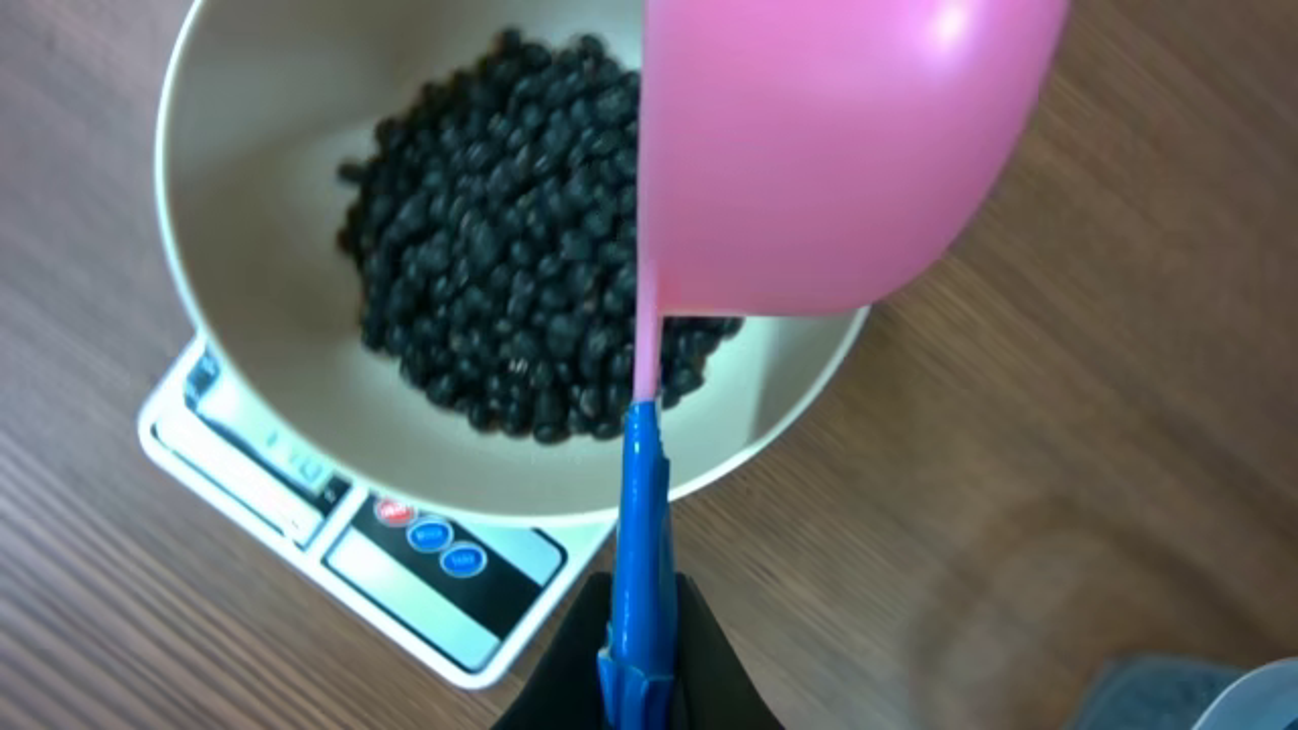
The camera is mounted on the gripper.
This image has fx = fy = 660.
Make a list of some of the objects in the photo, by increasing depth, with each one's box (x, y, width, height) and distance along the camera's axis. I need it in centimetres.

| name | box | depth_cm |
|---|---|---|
| white bowl | [156, 0, 710, 525] | 16.7 |
| black bean | [537, 284, 31, 28] | 18.9 |
| black bean | [546, 314, 36, 45] | 18.9 |
| black bean | [513, 331, 29, 30] | 19.0 |
| black bean | [535, 253, 31, 27] | 19.0 |
| black bean | [533, 389, 33, 37] | 19.1 |
| black bean | [426, 373, 32, 35] | 19.1 |
| black bean | [578, 385, 26, 35] | 19.2 |
| black bean | [468, 402, 27, 30] | 19.3 |
| black bean | [608, 347, 27, 34] | 19.4 |
| black bean | [604, 381, 29, 39] | 19.5 |
| black bean | [667, 367, 37, 28] | 19.9 |
| black bean | [337, 162, 30, 25] | 19.9 |
| white digital kitchen scale | [138, 339, 477, 350] | 22.3 |

